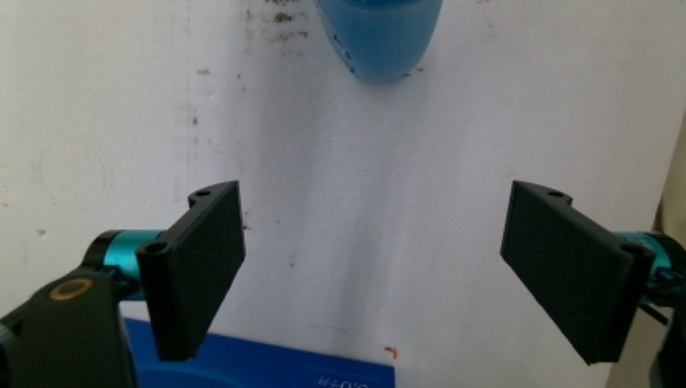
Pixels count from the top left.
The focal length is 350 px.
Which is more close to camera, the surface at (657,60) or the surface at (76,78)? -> The surface at (657,60).
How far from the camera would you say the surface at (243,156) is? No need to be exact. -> 23 centimetres.
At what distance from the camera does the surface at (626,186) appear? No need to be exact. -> 21 centimetres.
